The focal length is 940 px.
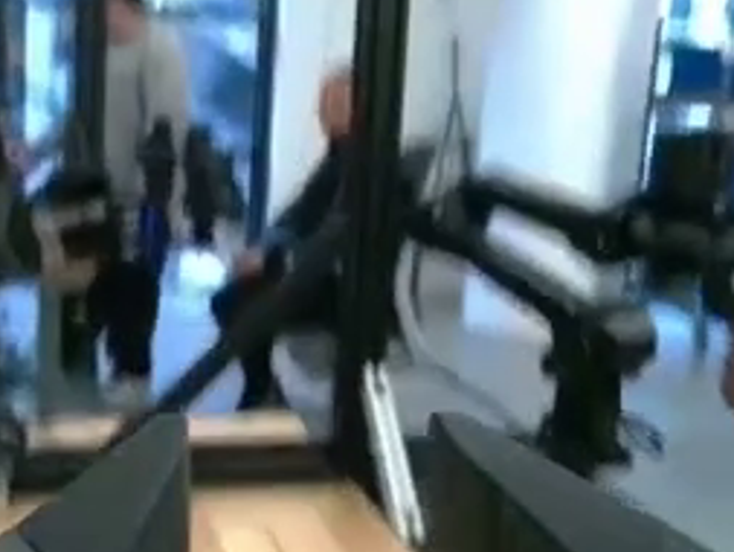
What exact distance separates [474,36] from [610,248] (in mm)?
3266

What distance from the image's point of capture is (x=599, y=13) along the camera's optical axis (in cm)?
396.2

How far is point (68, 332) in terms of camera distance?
237.7 centimetres

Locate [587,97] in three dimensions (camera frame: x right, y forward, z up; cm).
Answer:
(87.4, 398.9, 72.2)

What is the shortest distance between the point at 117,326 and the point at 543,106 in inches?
88.65

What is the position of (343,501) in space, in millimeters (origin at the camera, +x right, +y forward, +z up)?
(-23, 815, -195)

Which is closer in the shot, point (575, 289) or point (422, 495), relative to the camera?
point (422, 495)

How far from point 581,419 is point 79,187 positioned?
21.35 inches

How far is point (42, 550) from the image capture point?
68 millimetres

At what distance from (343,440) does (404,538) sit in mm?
123

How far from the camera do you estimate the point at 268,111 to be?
4.368m

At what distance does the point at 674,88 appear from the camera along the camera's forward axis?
173.62 inches

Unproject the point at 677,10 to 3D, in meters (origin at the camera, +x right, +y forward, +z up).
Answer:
(1.362, 4.443, 1.184)

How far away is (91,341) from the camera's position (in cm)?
241.9

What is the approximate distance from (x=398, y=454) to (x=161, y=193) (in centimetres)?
175.1

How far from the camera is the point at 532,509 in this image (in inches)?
3.19

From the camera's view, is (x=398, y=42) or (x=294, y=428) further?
(x=294, y=428)

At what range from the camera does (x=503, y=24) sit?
13.177ft

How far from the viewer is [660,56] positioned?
4331mm

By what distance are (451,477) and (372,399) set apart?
0.730 meters
